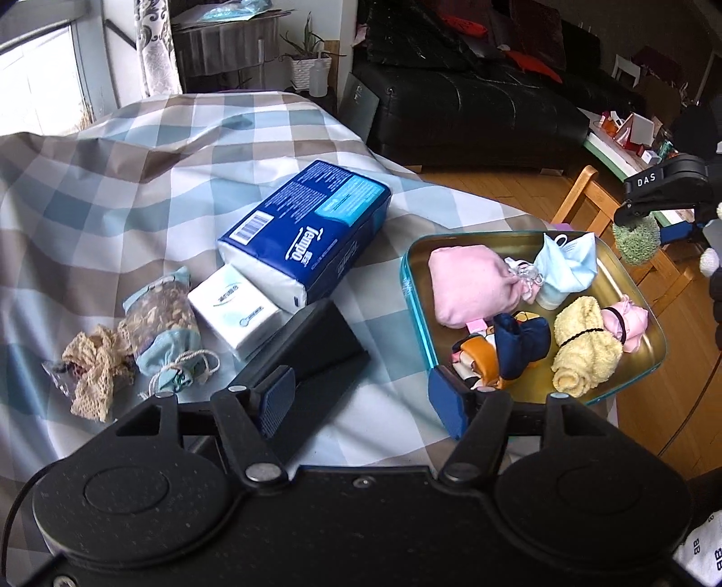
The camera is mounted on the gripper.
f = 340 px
Is there a blue Tempo tissue pack in view? Yes or no?
yes

Now determine: the yellow rolled cloth or the point at (590, 126), which is farther from the camera? Tell me briefly. Answer "null" if you can't see it.
Looks like the point at (590, 126).

From the camera, how far is the point at (455, 139), in centimetres? Round it. Tell me briefly.
Somewhere near 104 cm.

